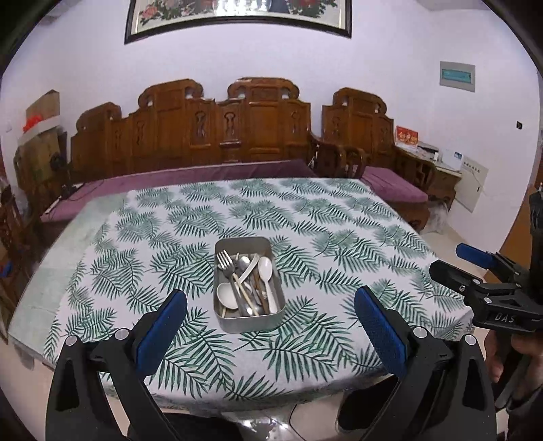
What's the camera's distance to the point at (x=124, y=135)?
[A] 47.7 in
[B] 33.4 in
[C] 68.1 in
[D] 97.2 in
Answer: [A]
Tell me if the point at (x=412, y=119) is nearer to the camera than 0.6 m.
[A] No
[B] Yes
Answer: [A]
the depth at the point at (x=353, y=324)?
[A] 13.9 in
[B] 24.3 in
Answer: [A]
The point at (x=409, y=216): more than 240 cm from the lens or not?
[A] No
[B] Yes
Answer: [A]
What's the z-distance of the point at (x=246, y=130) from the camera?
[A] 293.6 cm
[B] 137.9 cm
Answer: [B]
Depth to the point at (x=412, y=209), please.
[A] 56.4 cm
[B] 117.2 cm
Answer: [B]
